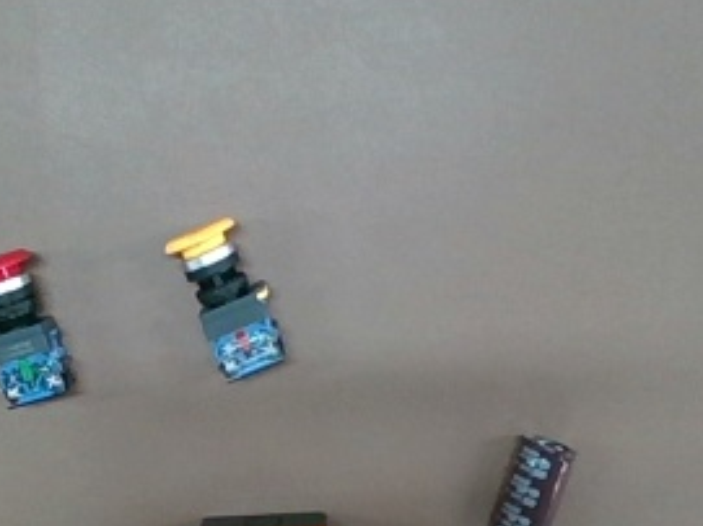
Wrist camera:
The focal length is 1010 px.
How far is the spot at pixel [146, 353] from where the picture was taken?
Approx. 21.2 inches
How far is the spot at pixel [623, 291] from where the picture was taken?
Approx. 21.6 inches
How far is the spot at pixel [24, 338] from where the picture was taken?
Approx. 20.0 inches
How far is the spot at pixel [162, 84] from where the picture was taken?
Approx. 20.8 inches
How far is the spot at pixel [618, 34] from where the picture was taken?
Approx. 21.2 inches
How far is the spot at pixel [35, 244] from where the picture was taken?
Approx. 20.9 inches
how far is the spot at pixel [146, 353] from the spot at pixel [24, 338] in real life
Approx. 2.6 inches
